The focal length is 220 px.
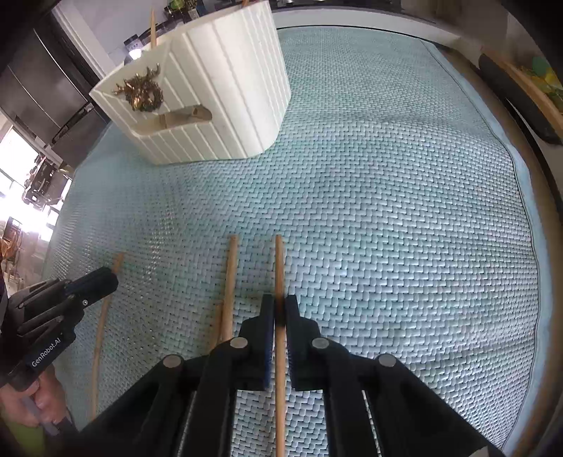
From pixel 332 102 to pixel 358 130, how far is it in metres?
0.055

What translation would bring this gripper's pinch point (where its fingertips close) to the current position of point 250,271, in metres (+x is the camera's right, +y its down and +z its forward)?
(-0.020, -0.017, 0.017)

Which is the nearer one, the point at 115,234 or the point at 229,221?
the point at 229,221

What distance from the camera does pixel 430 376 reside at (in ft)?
0.314

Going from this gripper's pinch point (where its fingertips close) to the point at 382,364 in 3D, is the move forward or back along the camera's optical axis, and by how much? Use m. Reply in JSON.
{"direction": "back", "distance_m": 0.067}

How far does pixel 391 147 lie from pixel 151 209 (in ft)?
0.779

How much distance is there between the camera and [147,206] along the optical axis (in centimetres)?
19.5

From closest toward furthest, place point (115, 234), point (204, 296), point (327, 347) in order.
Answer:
point (327, 347)
point (204, 296)
point (115, 234)

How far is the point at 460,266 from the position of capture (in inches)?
4.55

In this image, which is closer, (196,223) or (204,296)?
(204,296)

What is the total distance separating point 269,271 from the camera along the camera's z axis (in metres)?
0.144

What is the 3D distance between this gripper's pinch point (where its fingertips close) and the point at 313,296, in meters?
0.022

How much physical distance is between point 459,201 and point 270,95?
176 millimetres

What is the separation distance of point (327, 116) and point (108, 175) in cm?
31.9

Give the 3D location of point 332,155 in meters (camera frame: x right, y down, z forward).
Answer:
(0.046, -0.073, 0.167)

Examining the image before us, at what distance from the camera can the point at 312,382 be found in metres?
0.065

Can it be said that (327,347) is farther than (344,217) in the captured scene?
No

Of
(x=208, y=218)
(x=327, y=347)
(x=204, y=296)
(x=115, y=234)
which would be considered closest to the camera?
(x=327, y=347)

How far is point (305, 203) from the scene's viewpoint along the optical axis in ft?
0.514

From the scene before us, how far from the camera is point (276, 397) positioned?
0.107 meters

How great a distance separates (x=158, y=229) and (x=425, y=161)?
250 millimetres

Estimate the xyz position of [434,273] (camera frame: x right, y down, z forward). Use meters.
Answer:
(0.108, 0.021, 0.120)

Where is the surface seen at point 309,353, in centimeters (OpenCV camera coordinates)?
(1.2, 4.2, 7.4)

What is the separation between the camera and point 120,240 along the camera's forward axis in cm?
18.9

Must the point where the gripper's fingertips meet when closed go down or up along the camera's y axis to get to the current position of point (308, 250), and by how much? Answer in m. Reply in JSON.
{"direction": "up", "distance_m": 0.032}

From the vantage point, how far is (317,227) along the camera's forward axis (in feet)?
0.485

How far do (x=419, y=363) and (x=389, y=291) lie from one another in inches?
2.17
